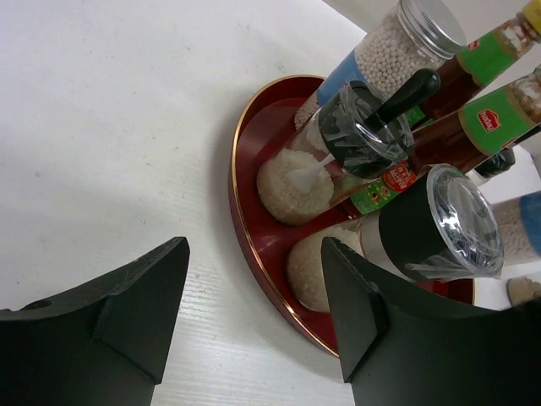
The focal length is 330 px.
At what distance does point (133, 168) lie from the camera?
0.758ft

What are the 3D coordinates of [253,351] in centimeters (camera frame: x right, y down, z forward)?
(-0.7, 9.7, 22.2)

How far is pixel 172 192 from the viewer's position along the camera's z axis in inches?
9.40

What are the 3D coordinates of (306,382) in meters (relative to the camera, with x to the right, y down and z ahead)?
(0.030, 0.124, 0.233)

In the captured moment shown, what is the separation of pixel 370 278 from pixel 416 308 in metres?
0.02

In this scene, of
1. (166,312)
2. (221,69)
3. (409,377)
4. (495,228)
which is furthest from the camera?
(221,69)

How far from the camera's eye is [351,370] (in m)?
0.10

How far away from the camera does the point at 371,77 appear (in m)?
0.26

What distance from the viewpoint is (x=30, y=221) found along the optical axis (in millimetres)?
185

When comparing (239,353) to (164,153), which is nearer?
(239,353)

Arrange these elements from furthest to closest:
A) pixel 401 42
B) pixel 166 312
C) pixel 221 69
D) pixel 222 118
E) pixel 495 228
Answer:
pixel 221 69 > pixel 222 118 > pixel 401 42 > pixel 495 228 > pixel 166 312

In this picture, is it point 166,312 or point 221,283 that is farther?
point 221,283

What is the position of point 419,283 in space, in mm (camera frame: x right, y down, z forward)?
(159, 78, 335)

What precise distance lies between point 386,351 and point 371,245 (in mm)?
131

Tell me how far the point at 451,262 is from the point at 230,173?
15.5cm

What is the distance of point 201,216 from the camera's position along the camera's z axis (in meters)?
0.24

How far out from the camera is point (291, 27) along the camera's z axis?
0.42m

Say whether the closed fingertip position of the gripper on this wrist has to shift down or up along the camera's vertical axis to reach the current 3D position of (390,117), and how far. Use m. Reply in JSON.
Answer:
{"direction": "up", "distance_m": 0.072}

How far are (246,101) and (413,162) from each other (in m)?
0.16

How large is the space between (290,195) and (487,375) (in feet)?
0.69

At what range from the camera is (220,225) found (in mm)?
249

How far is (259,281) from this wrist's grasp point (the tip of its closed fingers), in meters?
0.10

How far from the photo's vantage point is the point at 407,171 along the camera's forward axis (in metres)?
0.26

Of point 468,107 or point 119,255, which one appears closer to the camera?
point 119,255

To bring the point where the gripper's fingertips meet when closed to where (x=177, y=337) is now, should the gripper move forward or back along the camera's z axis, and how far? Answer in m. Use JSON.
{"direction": "forward", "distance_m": 0.051}

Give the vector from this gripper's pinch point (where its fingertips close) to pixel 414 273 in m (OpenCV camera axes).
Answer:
(0.087, 0.019, 0.030)

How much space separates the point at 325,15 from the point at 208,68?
276mm
